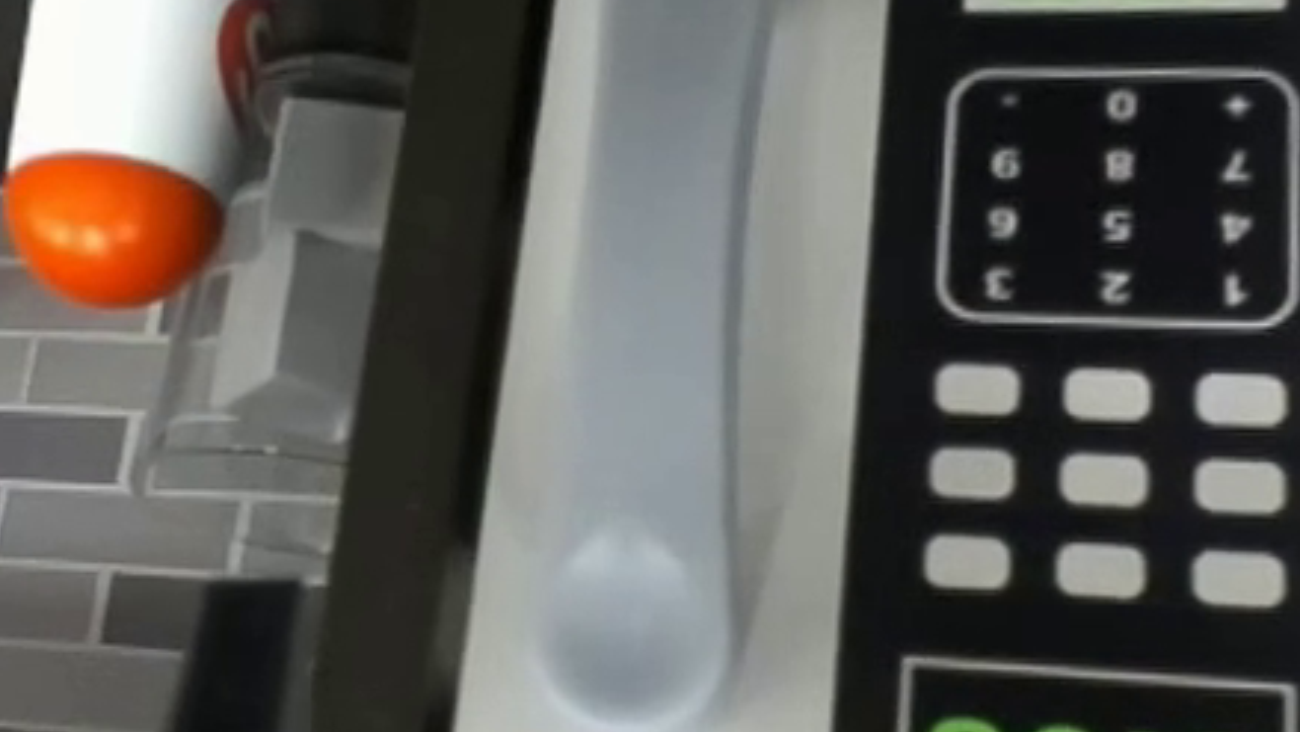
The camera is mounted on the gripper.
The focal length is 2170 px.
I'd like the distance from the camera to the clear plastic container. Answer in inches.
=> 13.1
